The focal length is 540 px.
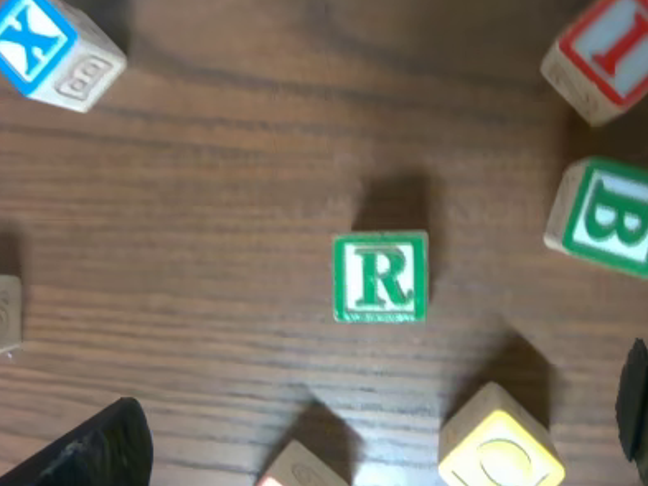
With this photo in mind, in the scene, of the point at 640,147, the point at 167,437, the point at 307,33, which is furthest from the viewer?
the point at 167,437

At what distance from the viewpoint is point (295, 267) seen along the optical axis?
0.692 ft

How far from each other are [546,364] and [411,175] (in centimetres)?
8.6

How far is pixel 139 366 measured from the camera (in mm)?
228

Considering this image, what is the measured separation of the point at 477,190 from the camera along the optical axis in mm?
194

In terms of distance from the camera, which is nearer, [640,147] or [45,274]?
[640,147]

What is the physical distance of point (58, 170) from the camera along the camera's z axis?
0.761ft

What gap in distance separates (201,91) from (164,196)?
0.147 ft

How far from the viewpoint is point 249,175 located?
0.701 feet

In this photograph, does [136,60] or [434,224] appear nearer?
[434,224]

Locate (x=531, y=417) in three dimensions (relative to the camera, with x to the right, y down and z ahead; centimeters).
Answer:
(7.5, 6.3, 18.8)

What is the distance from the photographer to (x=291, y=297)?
0.21 meters

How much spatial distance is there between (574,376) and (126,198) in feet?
0.62

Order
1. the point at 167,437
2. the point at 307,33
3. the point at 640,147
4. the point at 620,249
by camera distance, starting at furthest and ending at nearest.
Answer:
the point at 167,437 > the point at 307,33 > the point at 640,147 > the point at 620,249

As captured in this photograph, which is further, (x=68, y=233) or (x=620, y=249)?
(x=68, y=233)

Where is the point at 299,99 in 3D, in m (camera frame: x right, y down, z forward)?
(-0.009, -0.056, 0.208)

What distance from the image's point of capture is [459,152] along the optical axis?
19.5 cm

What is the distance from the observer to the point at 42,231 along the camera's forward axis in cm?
23.5

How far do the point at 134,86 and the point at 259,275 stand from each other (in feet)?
0.30

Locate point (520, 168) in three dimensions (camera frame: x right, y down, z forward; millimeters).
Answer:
(72, -27, 190)

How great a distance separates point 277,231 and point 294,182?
20mm

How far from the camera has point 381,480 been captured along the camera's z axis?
0.21 meters

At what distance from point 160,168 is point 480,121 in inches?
5.01
